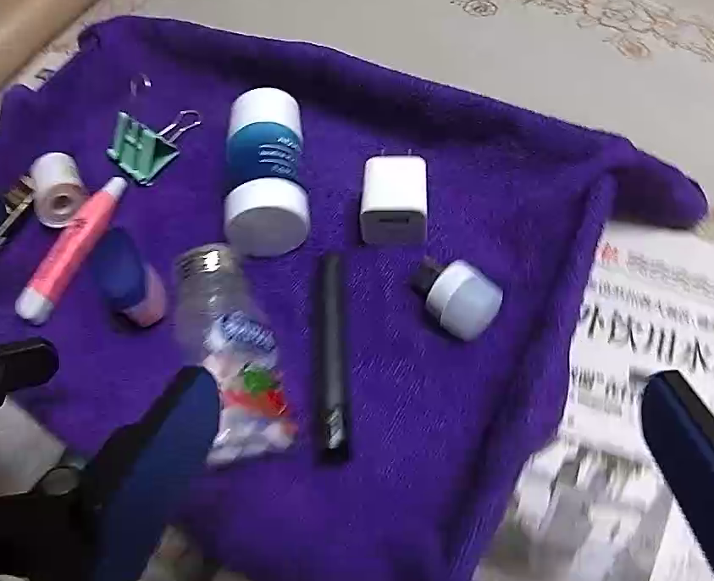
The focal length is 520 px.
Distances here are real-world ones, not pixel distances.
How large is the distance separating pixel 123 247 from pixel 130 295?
0.79 inches

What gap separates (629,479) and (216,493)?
15.3 centimetres

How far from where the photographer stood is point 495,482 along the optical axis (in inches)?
5.74

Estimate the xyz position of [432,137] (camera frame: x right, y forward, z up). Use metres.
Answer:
(0.035, 0.239, 0.072)

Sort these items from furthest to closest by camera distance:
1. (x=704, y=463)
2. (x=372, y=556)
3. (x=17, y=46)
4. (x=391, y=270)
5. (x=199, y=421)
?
(x=17, y=46) > (x=391, y=270) > (x=372, y=556) > (x=199, y=421) > (x=704, y=463)

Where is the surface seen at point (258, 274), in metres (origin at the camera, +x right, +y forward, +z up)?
(-0.043, 0.225, 0.006)

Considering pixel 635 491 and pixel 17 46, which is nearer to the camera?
pixel 635 491

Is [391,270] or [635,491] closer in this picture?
[635,491]

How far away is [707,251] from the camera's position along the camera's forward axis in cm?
21.0

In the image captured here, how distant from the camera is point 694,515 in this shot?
0.076 metres

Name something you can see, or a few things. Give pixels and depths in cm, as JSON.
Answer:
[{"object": "purple towel", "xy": [420, 497], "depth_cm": 17.3}]

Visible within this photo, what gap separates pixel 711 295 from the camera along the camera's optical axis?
199mm

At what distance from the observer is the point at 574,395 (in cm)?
18.9

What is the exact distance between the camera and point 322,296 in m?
0.202

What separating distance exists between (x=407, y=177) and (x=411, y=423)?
98mm

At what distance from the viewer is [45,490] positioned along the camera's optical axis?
7.0 cm

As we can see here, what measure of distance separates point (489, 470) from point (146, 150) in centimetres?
22.2

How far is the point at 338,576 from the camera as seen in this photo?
0.464 ft
